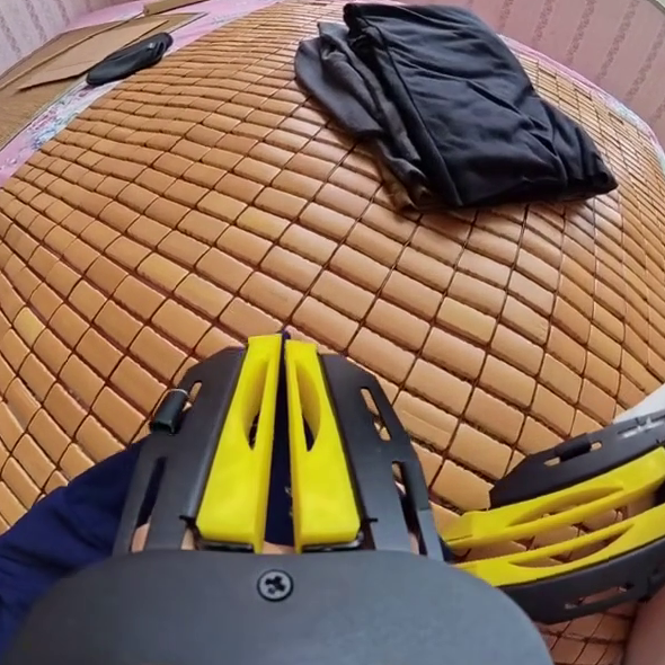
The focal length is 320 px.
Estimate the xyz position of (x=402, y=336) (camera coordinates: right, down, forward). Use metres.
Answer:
(0.055, 0.003, 0.246)

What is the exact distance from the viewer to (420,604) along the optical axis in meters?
0.043

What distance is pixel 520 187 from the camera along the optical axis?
280mm

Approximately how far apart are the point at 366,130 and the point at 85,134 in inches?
17.11

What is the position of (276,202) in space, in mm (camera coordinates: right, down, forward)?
(-52, -127, 289)

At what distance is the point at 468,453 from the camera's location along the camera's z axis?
8.36 inches

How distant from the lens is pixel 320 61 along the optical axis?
359mm

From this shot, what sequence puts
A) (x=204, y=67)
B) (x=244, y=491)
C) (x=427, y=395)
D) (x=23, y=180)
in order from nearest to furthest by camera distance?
(x=244, y=491) < (x=427, y=395) < (x=23, y=180) < (x=204, y=67)

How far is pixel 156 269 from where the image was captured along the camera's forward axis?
0.834 feet

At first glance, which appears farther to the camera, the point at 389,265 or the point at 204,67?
the point at 204,67

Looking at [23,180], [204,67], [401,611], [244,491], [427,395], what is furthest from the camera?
[204,67]

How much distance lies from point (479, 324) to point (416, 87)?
262 mm

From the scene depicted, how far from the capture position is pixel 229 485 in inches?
2.60

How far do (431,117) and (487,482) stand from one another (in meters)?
0.332

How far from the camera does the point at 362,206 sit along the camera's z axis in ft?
0.957

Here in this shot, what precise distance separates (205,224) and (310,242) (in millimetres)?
104

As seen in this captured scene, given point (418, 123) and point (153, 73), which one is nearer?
point (418, 123)

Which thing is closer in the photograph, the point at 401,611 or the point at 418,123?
the point at 401,611

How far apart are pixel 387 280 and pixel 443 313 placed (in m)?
0.054

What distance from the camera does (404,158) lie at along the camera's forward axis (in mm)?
281

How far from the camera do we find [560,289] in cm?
27.0

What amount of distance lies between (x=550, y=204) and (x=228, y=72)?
505 millimetres

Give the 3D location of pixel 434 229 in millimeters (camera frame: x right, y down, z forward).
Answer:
(99, -97, 287)
